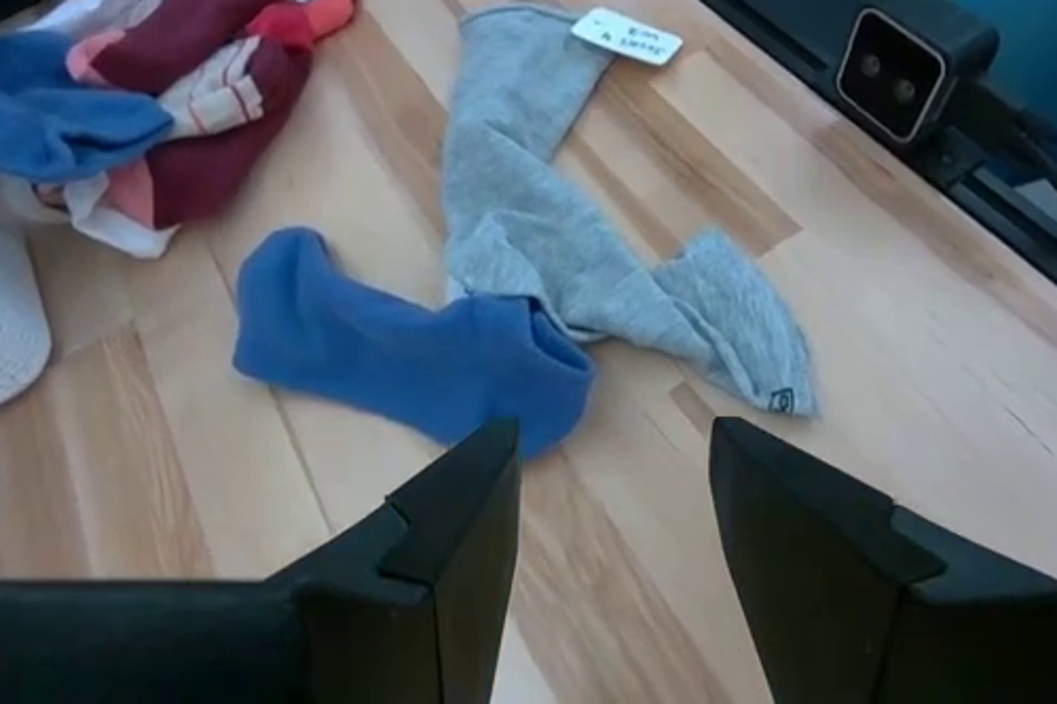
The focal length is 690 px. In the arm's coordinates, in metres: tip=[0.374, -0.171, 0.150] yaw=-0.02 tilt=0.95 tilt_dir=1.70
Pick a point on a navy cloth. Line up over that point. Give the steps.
Navy cloth: at (51, 130)
Spot straight below the gripper: (678, 617)
Offset right in the image ≈ -0.224 m
Offset up in the image ≈ 0.170 m
Image right, in the arm's axes = (cos(yaw), sin(yaw)) = (cos(-0.02), sin(-0.02)) = (1.000, -0.020)
Image up, in the arm's axes = (-sin(yaw), cos(yaw)) = (0.020, 1.000)
Move = offset right × image right + offset up × image up = -0.224 × (1.000, -0.020) + 0.170 × (0.020, 1.000) = (-0.221, 0.174) m
Goal = tip + move = (0.374, -0.171) + (-0.221, 0.174) = (0.153, 0.003) m
Distance to move = √((-0.221)² + 0.174²) = 0.281 m
Lined up already (within 0.02 m)? 0.281 ≥ 0.02, so no
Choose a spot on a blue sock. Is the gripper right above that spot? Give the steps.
Blue sock: at (447, 368)
Spot straight below the gripper: (678, 617)
Offset right in the image ≈ -0.075 m
Offset up in the image ≈ 0.083 m
Image right, in the arm's axes = (cos(yaw), sin(yaw)) = (cos(-0.02), sin(-0.02)) = (1.000, -0.020)
Image up, in the arm's axes = (-sin(yaw), cos(yaw)) = (0.020, 1.000)
Move = offset right × image right + offset up × image up = -0.075 × (1.000, -0.020) + 0.083 × (0.020, 1.000) = (-0.073, 0.085) m
Goal = tip + move = (0.374, -0.171) + (-0.073, 0.085) = (0.301, -0.086) m
Distance to move = √((-0.073)² + 0.085²) = 0.112 m
Lined up (within 0.02 m)? 0.112 ≥ 0.02, so no
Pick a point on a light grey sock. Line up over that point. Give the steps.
Light grey sock: at (535, 242)
Spot straight below the gripper: (678, 617)
Offset right in the image ≈ -0.043 m
Offset up in the image ≈ 0.137 m
Image right, in the arm's axes = (cos(yaw), sin(yaw)) = (cos(-0.02), sin(-0.02)) = (1.000, -0.020)
Image up, in the arm's axes = (-sin(yaw), cos(yaw)) = (0.020, 1.000)
Move = offset right × image right + offset up × image up = -0.043 × (1.000, -0.020) + 0.137 × (0.020, 1.000) = (-0.040, 0.138) m
Goal = tip + move = (0.374, -0.171) + (-0.040, 0.138) = (0.334, -0.033) m
Distance to move = √((-0.040)² + 0.138²) = 0.144 m
Lined up already (within 0.02 m)? 0.144 ≥ 0.02, so no
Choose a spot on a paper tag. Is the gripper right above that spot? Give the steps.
Paper tag: at (605, 28)
Spot straight below the gripper: (678, 617)
Offset right in the image ≈ -0.008 m
Offset up in the image ≈ 0.266 m
Image right, in the arm's axes = (cos(yaw), sin(yaw)) = (cos(-0.02), sin(-0.02)) = (1.000, -0.020)
Image up, in the arm's axes = (-sin(yaw), cos(yaw)) = (0.020, 1.000)
Move = offset right × image right + offset up × image up = -0.008 × (1.000, -0.020) + 0.266 × (0.020, 1.000) = (-0.003, 0.266) m
Goal = tip + move = (0.374, -0.171) + (-0.003, 0.266) = (0.371, 0.095) m
Distance to move = √((-0.003)² + 0.266²) = 0.266 m
Lined up (within 0.02 m)? 0.266 ≥ 0.02, so no
